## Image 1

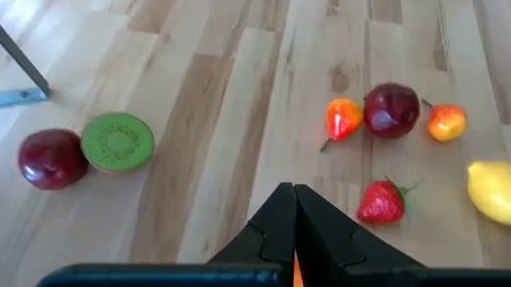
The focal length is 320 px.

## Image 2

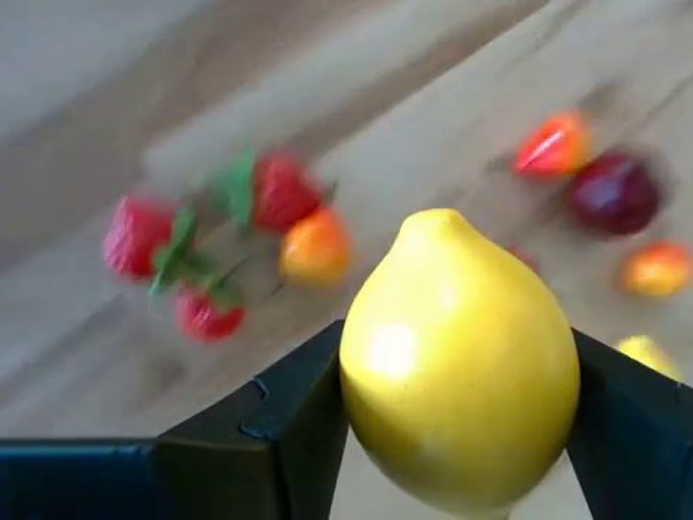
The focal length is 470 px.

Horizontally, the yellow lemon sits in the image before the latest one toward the right.
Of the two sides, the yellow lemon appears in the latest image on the right.
